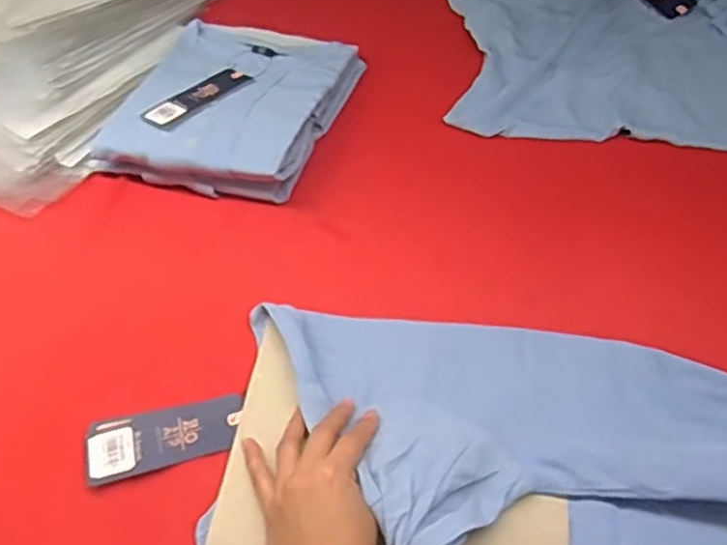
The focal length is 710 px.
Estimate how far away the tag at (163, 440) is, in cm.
56.3
